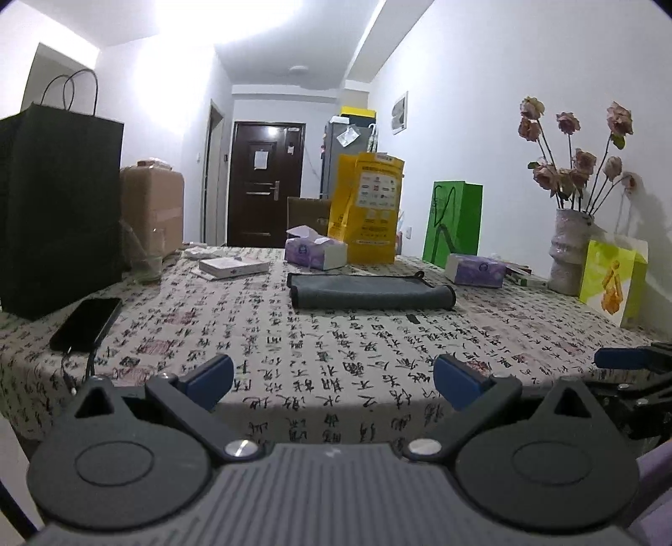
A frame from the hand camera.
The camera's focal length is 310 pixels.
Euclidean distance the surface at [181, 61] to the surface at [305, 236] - 299.9 centimetres
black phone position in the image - [86, 324]
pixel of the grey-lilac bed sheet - can't see any grey-lilac bed sheet
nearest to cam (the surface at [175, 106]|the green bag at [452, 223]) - the green bag at [452, 223]
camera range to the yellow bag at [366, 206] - 79.8 centimetres
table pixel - [294, 349]
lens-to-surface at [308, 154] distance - 460.1 centimetres
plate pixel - can't see any plate
